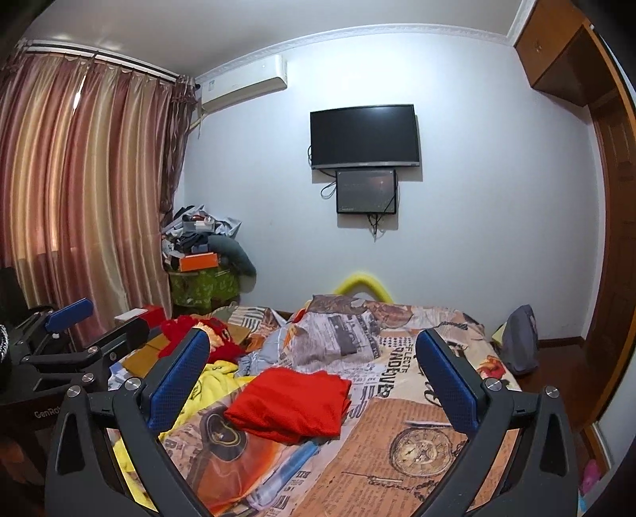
**Question:** I'm trying to tell which is farther from the camera, the crumpled yellow garment located at (x=207, y=388) or the patterned bedspread located at (x=401, y=429).
**Answer:** crumpled yellow garment

**Question:** Give me the range from the camera to the point at (x=244, y=368). (in cm) Leave out the unit.
**Answer:** 74.5

**Question:** camera to the point at (x=225, y=394) longer than camera to the point at (x=485, y=277)? Answer yes or no.
**Answer:** no

